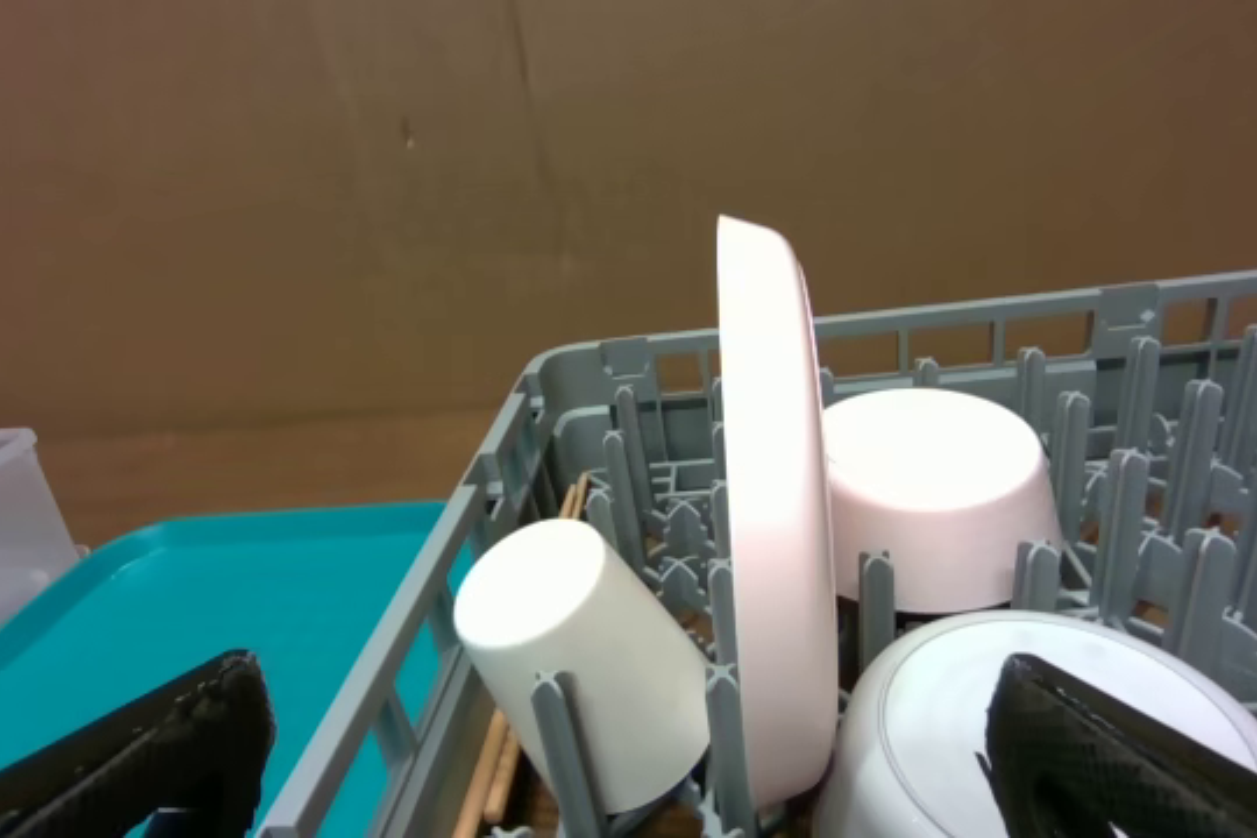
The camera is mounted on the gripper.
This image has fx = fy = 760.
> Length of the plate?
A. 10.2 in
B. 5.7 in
B
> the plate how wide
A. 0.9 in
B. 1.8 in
A
